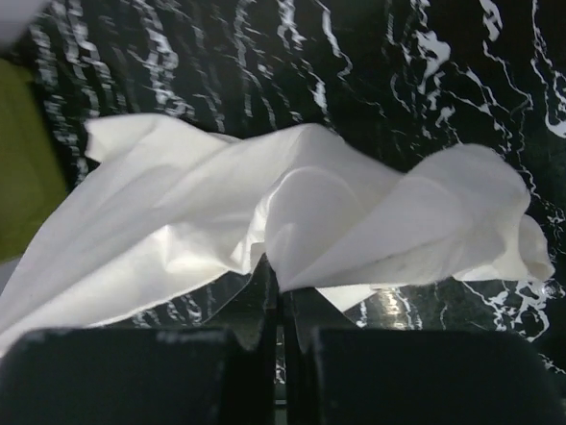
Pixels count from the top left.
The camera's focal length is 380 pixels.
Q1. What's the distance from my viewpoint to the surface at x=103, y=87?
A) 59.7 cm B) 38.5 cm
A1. A

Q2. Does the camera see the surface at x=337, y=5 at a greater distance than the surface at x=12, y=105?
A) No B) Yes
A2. A

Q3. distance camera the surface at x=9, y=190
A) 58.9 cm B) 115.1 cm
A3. A

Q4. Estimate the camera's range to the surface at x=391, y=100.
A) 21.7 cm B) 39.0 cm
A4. B

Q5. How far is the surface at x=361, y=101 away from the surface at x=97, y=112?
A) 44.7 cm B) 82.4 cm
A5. A

